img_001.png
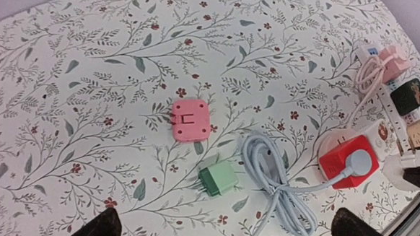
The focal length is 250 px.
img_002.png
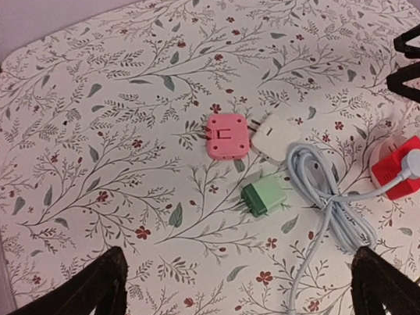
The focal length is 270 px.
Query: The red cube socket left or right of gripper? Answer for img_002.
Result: Right.
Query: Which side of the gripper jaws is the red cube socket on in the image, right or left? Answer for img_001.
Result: Right.
